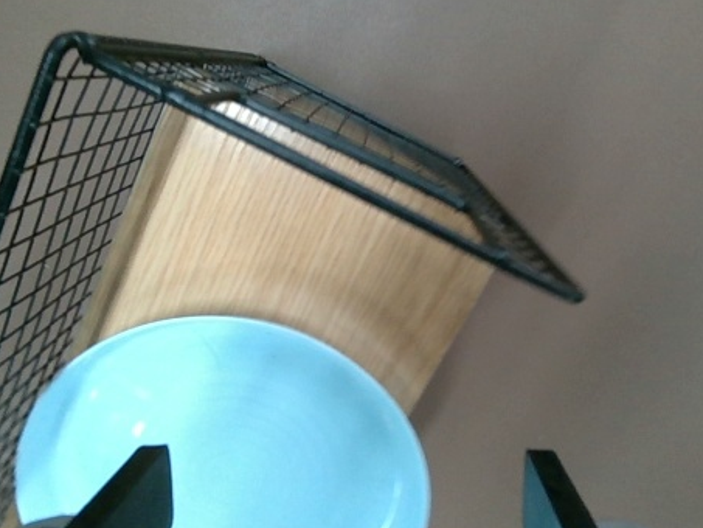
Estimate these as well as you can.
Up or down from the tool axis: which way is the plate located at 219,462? Down.
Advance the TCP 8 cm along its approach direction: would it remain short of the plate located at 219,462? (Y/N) Y.
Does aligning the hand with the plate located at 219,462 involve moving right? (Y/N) N.
